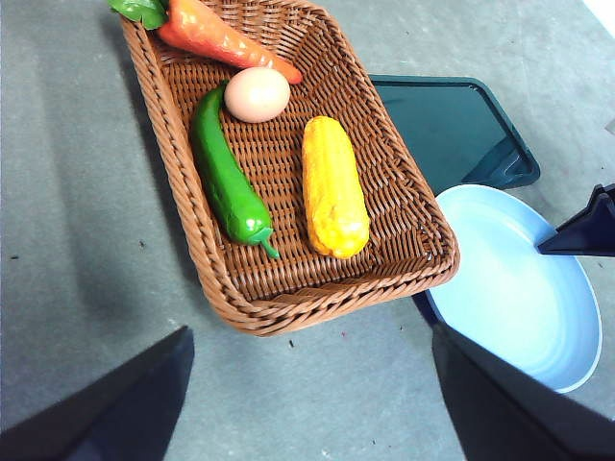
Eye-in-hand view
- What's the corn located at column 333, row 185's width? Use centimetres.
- approximately 4.4 centimetres
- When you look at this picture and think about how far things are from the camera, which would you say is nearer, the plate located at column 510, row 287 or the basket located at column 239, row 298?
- the basket
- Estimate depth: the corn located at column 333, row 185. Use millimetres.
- approximately 323 millimetres
